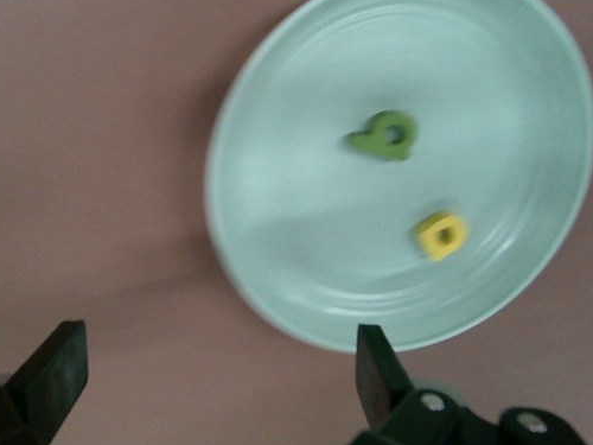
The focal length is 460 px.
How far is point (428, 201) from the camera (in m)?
0.25
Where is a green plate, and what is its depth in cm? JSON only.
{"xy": [266, 273], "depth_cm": 24.4}
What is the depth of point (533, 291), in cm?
28.8
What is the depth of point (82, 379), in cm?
14.7
